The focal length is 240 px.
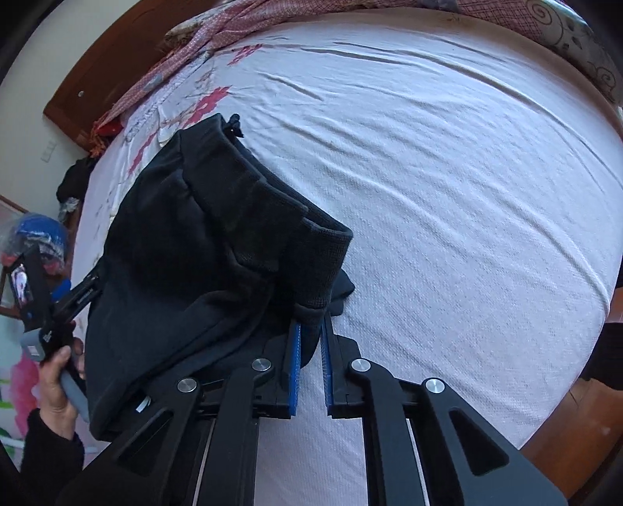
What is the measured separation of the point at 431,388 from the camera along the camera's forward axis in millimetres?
61

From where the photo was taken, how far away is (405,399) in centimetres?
6.3

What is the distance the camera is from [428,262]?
0.136 metres

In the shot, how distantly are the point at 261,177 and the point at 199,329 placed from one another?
9.4 centimetres

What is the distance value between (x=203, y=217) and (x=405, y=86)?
0.229 m

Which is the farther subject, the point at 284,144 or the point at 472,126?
the point at 284,144

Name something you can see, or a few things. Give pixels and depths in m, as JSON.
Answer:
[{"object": "flowered bed sheet", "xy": [447, 175], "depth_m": 0.146}]

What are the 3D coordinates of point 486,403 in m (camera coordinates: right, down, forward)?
(0.105, 0.086, 0.097)

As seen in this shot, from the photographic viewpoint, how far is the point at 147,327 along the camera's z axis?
0.135m

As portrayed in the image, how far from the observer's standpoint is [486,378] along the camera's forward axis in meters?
0.102

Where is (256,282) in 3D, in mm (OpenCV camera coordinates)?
(-28, 11, 120)

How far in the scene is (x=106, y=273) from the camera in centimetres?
15.9

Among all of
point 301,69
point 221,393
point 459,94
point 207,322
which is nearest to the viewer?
point 221,393

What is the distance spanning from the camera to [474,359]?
10.9 cm

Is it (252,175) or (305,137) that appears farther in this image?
(305,137)

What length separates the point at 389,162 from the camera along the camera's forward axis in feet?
0.548

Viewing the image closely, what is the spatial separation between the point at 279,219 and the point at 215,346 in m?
0.084

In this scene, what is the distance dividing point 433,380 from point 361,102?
23.8 centimetres
